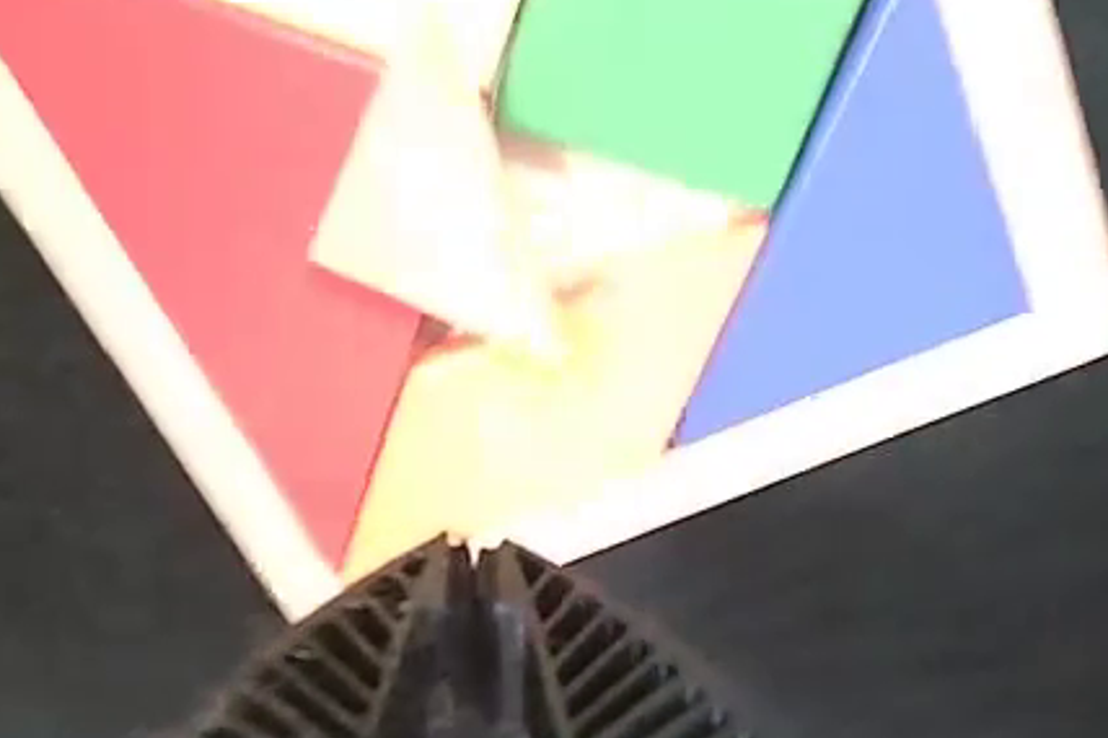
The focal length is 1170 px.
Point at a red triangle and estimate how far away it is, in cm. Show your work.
Pixel: (174, 154)
Endpoints: (115, 233), (369, 69)
Size in the image = sqrt((369 - 115)^2 + (233 - 69)^2) = 302 px
True size: about 3.8 cm
Depth = focal length * true size / size in the image = 1170 * 3.8 / 302 = 14.7 cm
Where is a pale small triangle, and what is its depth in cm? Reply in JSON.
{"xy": [425, 208], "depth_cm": 14.2}
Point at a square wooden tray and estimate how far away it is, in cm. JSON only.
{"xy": [1062, 128], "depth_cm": 14.0}
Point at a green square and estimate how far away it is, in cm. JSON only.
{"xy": [708, 24], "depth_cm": 13.3}
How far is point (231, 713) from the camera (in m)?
0.101
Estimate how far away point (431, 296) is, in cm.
14.5
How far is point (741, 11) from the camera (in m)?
0.133
